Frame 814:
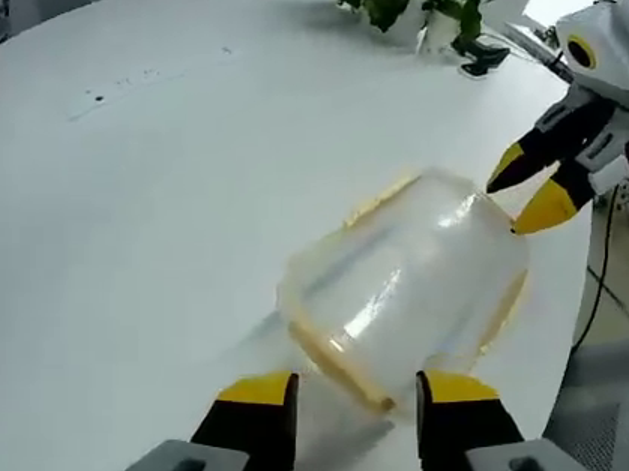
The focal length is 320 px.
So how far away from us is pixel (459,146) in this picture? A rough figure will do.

Depth: 38 cm.

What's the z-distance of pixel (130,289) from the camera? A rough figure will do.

The camera is 20 cm from pixel (130,289).

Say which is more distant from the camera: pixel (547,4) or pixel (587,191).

Pixel (547,4) is further.

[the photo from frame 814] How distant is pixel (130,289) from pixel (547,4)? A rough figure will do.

roughly 521 cm

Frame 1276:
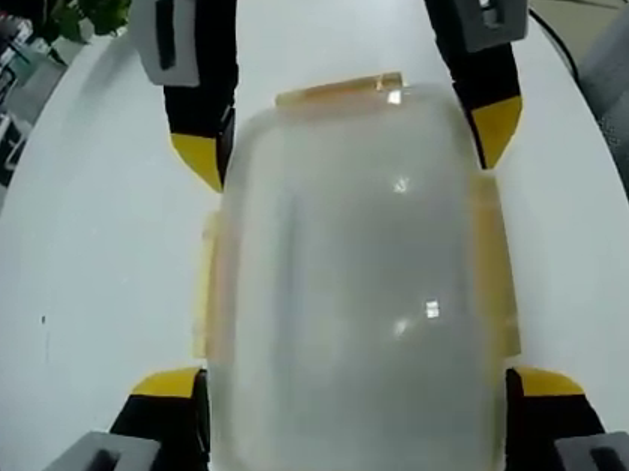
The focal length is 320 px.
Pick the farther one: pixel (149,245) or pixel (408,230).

Pixel (149,245) is farther.

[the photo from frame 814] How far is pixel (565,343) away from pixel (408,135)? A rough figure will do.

That's roughly 30 cm.

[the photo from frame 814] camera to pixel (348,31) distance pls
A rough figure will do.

Pixel (348,31) sits about 55 cm away.

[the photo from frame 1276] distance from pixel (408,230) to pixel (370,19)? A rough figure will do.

My estimate is 25 cm.

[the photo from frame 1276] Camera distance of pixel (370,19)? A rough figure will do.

Its depth is about 26 cm.

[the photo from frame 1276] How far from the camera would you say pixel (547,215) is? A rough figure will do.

15 cm.

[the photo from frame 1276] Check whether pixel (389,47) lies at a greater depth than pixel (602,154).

Yes

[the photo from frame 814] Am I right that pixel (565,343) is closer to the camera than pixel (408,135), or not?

Yes

